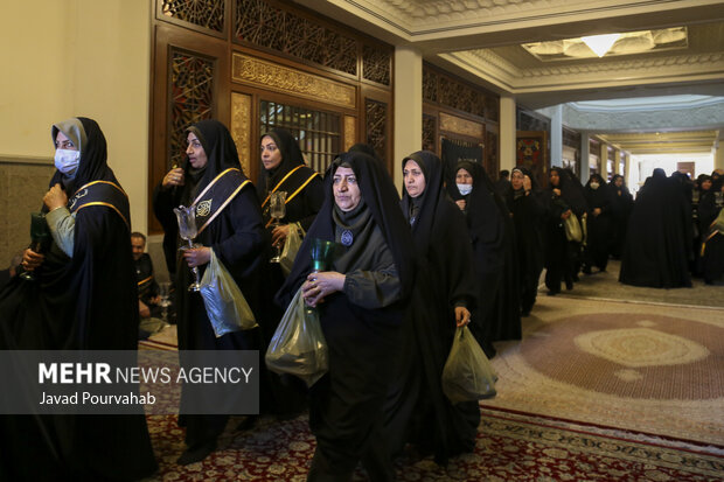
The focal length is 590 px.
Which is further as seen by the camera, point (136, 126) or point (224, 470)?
point (136, 126)

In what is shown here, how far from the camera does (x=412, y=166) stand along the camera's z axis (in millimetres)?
2713

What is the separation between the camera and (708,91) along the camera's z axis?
35.5 ft

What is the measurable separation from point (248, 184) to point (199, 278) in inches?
19.0

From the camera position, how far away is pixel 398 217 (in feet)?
6.23

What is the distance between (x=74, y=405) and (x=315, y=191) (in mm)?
1745

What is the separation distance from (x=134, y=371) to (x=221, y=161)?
988 mm

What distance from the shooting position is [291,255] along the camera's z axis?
9.99 feet

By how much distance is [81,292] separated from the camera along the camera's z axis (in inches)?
84.1

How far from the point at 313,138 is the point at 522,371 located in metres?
3.88

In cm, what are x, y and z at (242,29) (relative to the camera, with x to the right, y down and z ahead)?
(-118, -208, 576)

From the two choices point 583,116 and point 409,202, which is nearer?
point 409,202

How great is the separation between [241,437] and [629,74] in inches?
391

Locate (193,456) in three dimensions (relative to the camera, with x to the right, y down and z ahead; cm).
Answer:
(-71, 91, 246)

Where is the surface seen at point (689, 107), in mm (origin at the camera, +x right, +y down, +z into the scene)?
(8204, -3334, 14672)

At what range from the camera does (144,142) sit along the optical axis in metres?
4.83

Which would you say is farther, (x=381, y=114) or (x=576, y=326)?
(x=381, y=114)

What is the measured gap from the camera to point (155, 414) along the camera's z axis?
3020 millimetres

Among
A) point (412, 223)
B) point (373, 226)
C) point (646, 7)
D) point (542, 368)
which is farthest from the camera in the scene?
point (646, 7)

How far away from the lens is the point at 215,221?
104 inches

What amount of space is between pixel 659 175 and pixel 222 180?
683 centimetres

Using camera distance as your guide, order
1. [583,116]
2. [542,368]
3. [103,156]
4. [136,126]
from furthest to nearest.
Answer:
1. [583,116]
2. [136,126]
3. [542,368]
4. [103,156]

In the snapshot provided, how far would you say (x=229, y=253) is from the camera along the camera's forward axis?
2551mm
